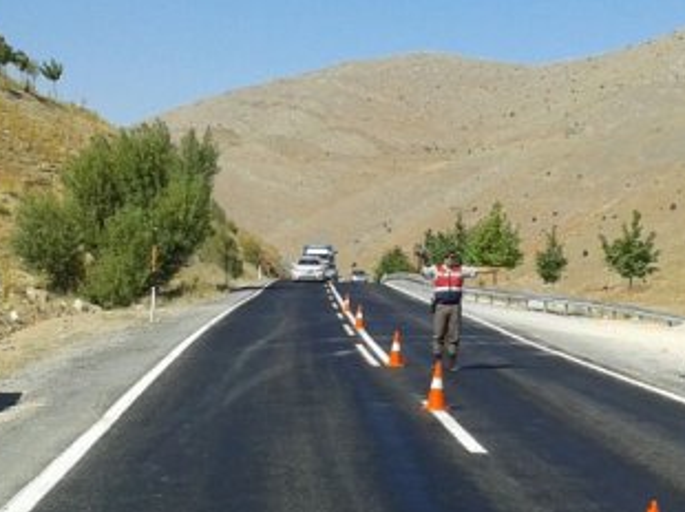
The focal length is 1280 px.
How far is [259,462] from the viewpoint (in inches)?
424

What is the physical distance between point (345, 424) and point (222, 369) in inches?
257

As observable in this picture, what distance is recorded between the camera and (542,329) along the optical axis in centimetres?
3406

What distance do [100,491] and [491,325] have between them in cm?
2711

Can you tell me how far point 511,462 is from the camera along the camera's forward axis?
10.9 m

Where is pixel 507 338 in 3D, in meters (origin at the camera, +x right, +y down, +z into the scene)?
(3.88, 1.96, 29.88)

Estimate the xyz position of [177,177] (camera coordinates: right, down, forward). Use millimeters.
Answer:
(-6342, -3002, 50469)

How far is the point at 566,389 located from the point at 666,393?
1444 mm

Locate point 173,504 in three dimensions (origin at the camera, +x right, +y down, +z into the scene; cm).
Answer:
(-117, 173, 890)

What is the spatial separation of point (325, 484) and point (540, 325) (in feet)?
90.4

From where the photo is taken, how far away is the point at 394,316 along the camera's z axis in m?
38.4

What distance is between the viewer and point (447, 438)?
40.7ft

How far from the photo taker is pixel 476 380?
18.7 meters

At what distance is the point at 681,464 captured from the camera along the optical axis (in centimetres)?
1102

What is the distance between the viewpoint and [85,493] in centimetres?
930

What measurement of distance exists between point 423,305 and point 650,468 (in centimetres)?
3806

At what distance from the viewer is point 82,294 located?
41003 mm

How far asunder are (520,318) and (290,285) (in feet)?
88.7
